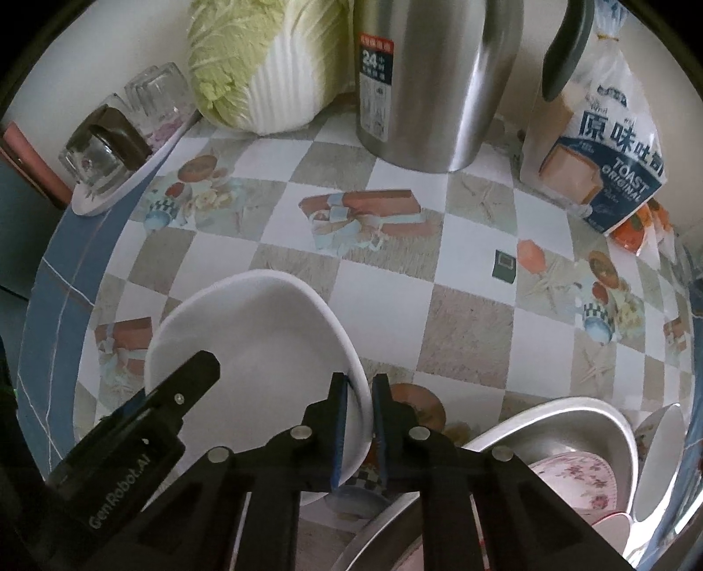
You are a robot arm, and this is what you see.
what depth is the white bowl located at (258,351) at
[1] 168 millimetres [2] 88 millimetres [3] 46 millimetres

1

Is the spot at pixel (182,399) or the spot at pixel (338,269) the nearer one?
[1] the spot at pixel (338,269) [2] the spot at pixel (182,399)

2

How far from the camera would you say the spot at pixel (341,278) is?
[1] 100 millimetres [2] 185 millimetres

2

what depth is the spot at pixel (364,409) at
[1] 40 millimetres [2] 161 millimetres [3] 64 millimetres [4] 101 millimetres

4

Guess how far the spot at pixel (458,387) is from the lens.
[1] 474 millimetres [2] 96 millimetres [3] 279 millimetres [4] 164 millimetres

4

